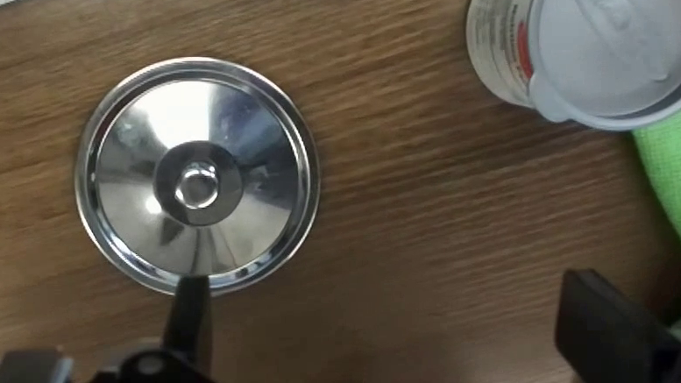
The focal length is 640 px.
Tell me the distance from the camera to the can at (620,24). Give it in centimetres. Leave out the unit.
20.6

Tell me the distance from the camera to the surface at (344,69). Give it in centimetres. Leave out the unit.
26.5

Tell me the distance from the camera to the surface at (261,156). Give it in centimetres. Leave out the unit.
26.5

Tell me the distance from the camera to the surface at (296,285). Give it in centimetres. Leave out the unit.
28.2

